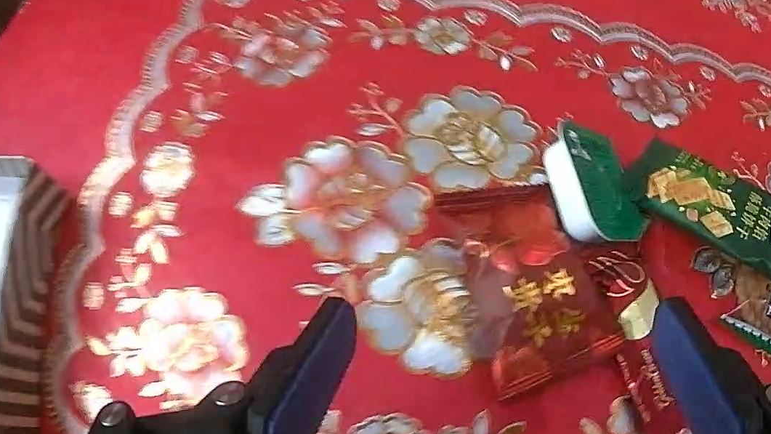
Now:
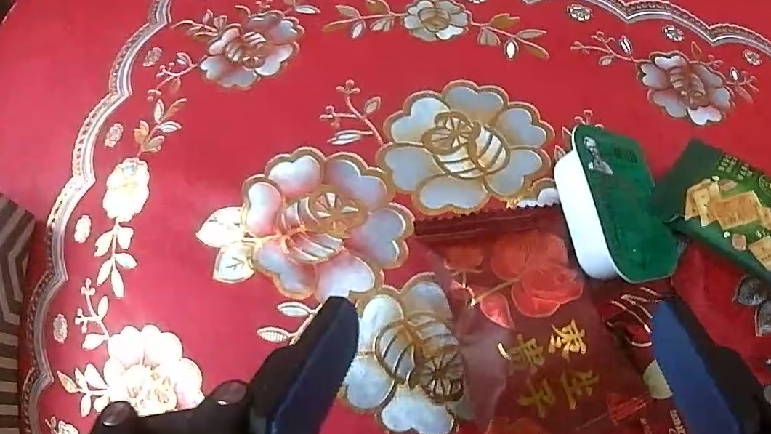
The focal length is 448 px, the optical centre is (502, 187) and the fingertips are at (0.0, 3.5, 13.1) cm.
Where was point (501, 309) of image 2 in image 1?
[506, 259]
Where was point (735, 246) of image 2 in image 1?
[689, 218]
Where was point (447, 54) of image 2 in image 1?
[453, 65]
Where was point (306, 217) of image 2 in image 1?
[339, 193]
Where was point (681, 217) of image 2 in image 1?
[644, 196]
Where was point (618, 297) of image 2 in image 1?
[595, 258]
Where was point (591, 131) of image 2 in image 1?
[573, 126]
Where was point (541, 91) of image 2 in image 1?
[531, 98]
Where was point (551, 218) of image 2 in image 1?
[543, 194]
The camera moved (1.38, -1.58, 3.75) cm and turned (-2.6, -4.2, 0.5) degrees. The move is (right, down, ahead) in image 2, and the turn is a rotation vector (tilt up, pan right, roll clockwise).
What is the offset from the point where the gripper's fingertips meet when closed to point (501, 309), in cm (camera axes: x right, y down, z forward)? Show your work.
Same point in image 1: (506, 259)
Lens distortion: small
With the camera's turn undone = (506, 259) rotated by (2.6, 4.2, -0.5) degrees = (539, 238)
Shift in y = 238 - 309 = -71 px
Pixels from centre = 238 - 187 = 51 px
Depth = (focal length × move down - pixels from centre × move ahead) / shift = (448 × (-1.58) - 51 × 3.75) / (-71) = (-707.84 - 191.25) / (-71) = -899.09 / (-71) = 12.7 cm
Right of the camera = (x - centre x) × depth / focal length = (501 - 502) × 12.7 / 448 = 0.0 cm
Down from the camera = (y - centre y) × depth / focal length = (309 - 187) × 12.7 / 448 = 3.5 cm
From the fingertips = (right, down, depth) - fingertips = (0.0, 3.5, 12.7) - (0.0, 3.5, 13.1) = (0.0, 0.0, -0.4) cm
Would the fingertips close on that exact spot? yes
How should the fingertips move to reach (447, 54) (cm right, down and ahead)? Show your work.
Same point in image 1: (453, 65)
Lens distortion: small
With the camera's turn undone = (453, 65) rotated by (2.6, 4.2, -0.5) degrees = (484, 44)
Shift in x = 484 - 447 = 37 px
Pixels from centre = 484 - 502 = -18 px
Depth = (focal length × move right - pixels from centre × move ahead) / shift = (448 × 1.38 - (-18) × 3.75) / 37 = (618.24 - (-67.5)) / 37 = 685.74 / 37 = 18.5 cm
Right of the camera ≈ -2.4 cm
Down from the camera ≈ -5.7 cm
From the fingertips = (right, down, depth) - fingertips = (-2.4, -5.7, 18.5) - (0.0, 3.5, 13.1) = (-2.4, -9.2, 5.4) cm
Would the fingertips close on that exact spot? no
